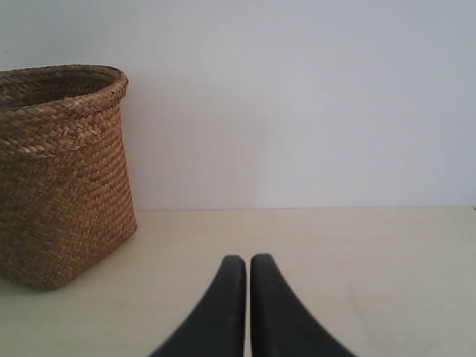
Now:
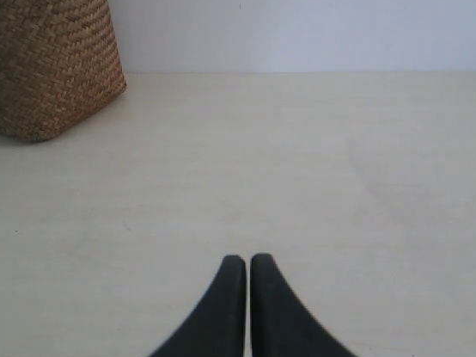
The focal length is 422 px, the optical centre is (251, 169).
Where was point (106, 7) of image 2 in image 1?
[123, 163]
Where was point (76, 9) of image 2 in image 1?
[98, 170]
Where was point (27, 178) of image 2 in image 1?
[38, 331]
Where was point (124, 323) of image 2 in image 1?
out of view
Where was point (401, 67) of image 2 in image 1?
[392, 202]
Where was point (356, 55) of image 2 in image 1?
[349, 192]
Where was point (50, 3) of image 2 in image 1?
[75, 170]
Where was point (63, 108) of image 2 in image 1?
[77, 258]
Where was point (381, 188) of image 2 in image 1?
[382, 337]
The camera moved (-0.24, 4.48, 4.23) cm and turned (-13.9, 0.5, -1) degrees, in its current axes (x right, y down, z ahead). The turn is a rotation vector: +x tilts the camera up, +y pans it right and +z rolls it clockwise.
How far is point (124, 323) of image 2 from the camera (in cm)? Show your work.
Same point in image 1: out of view, so can't triangulate
Estimated depth ≈ 30.1 cm
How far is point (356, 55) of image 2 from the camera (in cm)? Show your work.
Same point in image 1: (349, 192)
Lens distortion: small
Corrected for the turn = (349, 192) rotated by (13.9, -0.5, 1) degrees = (347, 90)
Disparity in y = 90 − 55 = 35 px
Pixels from centre = 90 − 169 = -79 px
Depth = (focal length × move down − pixels from centre × move ahead) / disparity = (422 × 4.48 − (-79) × 4.23) / 35 = (1890.56 − (-334.17)) / 35 = 2224.73 / 35 = 63.6 cm
